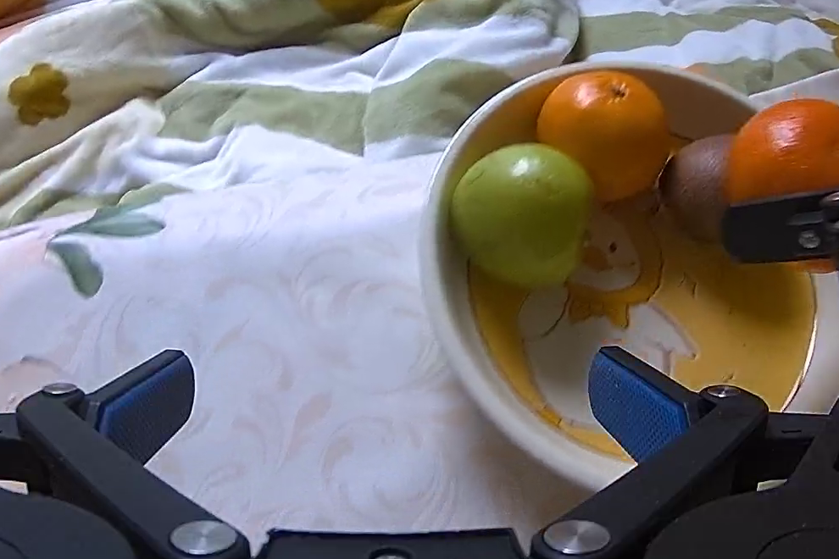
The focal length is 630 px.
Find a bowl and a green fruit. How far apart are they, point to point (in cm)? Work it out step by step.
Bowl: at (708, 318), depth ≈ 23.3 cm
Green fruit: at (519, 207), depth ≈ 21.5 cm
Gap across the image ≈ 9.6 cm
Depth gap = 23.3 - 21.5 = 1.8 cm
Total distance = √(gap across the image² + depth gap²) = √(9.6² + 1.8²) = 9.8 cm
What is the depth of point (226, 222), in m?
0.28
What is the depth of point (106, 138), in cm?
53.6
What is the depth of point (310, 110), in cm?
53.9
